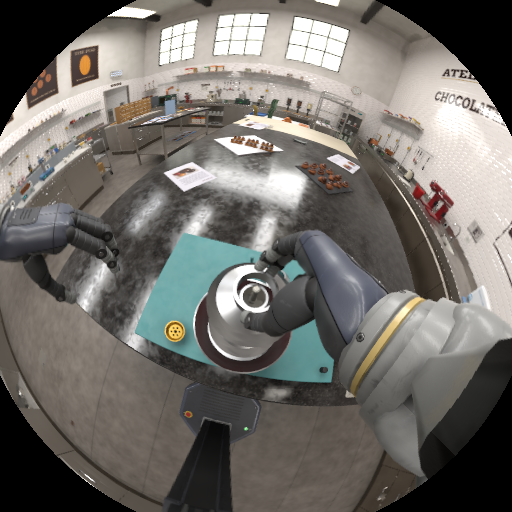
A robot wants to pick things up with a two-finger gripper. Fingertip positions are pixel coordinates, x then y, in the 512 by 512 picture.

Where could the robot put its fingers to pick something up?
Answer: [[170, 344], [182, 320]]

